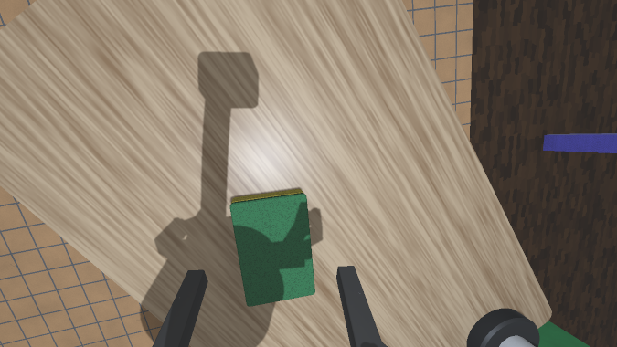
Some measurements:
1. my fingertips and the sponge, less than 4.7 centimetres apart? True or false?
False
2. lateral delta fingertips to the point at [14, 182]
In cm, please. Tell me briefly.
22.6 centimetres left.
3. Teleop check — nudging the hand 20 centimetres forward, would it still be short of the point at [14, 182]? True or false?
False
